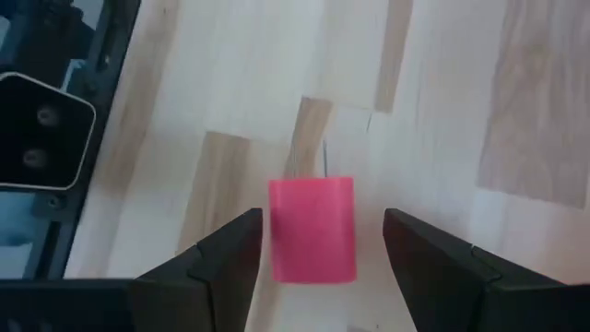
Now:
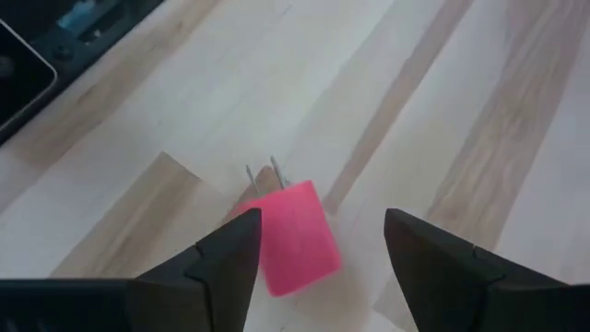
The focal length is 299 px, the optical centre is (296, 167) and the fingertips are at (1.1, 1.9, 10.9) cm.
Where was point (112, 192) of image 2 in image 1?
[184, 183]
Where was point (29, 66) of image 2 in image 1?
[70, 110]
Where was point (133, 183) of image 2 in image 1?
[196, 168]
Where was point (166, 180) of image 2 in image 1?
[221, 153]
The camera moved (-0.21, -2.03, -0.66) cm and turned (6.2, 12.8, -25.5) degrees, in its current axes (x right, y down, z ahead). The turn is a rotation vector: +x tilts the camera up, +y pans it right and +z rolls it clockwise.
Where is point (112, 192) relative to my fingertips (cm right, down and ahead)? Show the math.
Match in image 1: (184, 183)
Lens distortion: small
Without the rotation = (184, 183) rotated by (-6.2, -12.8, 25.5) degrees = (98, 146)
Disparity in y = 146 − 192 = -46 px
Pixels from centre = 146 − 167 = -21 px
Depth = (focal length × move down − pixels from centre × move ahead) ÷ disparity = (299 × (-2.03) − (-21) × (-0.66)) ÷ (-46) = (-606.97 − 13.86) ÷ (-46) = -620.83 ÷ (-46) = 13.5 cm
Right of the camera = (x − centre x) × depth ÷ focal length = (112 − 296) × 13.5 ÷ 299 = -8.3 cm
Down from the camera = (y − centre y) × depth ÷ focal length = (192 − 167) × 13.5 ÷ 299 = 1.1 cm
From the fingertips = (right, down, depth) − fingertips = (-8.3, 1.1, 13.5) − (1.1, 1.9, 10.9) = (-9.4, -0.8, 2.6) cm
Would closing now pinch that exact spot? no
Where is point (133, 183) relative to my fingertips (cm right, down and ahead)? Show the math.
Match in image 1: (196, 168)
Lens distortion: small
Without the rotation = (196, 168) rotated by (-6.2, -12.8, 25.5) degrees = (120, 138)
Disparity in y = 138 − 183 = -45 px
Pixels from centre = 138 − 167 = -29 px
Depth = (focal length × move down − pixels from centre × move ahead) ÷ disparity = (299 × (-2.03) − (-29) × (-0.66)) ÷ (-45) = (-606.97 − 19.14) ÷ (-45) = -626.11 ÷ (-45) = 13.9 cm
Right of the camera = (x − centre x) × depth ÷ focal length = (133 − 296) × 13.9 ÷ 299 = -7.6 cm
Down from the camera = (y − centre y) × depth ÷ focal length = (183 − 167) × 13.9 ÷ 299 = 0.7 cm
From the fingertips = (right, down, depth) − fingertips = (-7.6, 0.7, 13.9) − (1.1, 1.9, 10.9) = (-8.7, -1.2, 3.0) cm
Would closing now pinch that exact spot? no
